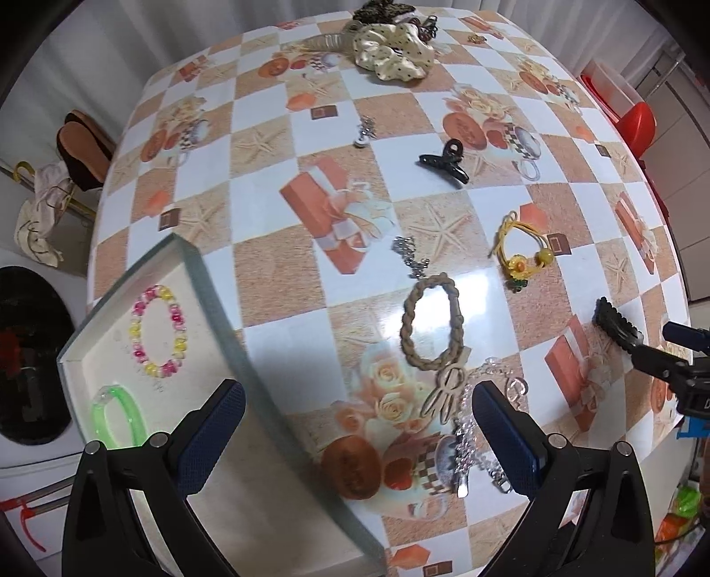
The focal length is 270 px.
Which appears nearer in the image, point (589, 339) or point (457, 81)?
point (589, 339)

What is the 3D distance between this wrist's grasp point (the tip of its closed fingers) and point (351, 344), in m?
0.050

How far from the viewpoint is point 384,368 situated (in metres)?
0.177

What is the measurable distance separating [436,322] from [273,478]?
16.1cm

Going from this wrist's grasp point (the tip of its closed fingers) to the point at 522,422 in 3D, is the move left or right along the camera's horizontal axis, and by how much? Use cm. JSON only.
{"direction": "right", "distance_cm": 5.4}

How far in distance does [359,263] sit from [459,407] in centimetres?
12.2

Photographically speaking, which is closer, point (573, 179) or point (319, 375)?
point (319, 375)

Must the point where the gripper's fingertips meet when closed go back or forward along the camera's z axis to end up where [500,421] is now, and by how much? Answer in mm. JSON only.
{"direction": "back", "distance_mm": 52}

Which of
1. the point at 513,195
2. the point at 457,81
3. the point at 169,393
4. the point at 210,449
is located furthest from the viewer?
the point at 457,81

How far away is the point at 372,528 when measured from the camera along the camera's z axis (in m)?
0.156

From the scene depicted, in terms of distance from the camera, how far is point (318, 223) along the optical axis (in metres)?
0.195

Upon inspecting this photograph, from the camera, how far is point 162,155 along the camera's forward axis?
0.707ft

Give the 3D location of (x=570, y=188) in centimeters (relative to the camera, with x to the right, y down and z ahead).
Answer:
(21.2, -11.5, 19.5)

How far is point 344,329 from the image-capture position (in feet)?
0.596

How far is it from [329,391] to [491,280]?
0.454 ft

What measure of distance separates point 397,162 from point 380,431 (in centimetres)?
20.3

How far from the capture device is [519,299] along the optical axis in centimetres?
18.1

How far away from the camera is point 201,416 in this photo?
0.247 ft

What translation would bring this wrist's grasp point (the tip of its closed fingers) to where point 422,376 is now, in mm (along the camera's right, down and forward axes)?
(43, 14, 44)

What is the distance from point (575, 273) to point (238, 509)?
33.9 centimetres

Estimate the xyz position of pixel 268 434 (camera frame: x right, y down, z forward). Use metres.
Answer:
(-0.061, 0.090, 0.166)

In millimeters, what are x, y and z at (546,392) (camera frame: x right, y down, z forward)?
(146, 69, 168)

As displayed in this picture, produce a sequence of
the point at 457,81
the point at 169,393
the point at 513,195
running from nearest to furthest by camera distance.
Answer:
the point at 169,393
the point at 513,195
the point at 457,81

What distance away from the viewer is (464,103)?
214 millimetres

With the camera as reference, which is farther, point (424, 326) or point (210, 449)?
point (424, 326)

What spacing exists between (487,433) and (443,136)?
23.5 cm

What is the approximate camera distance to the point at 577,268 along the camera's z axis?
7.19 inches
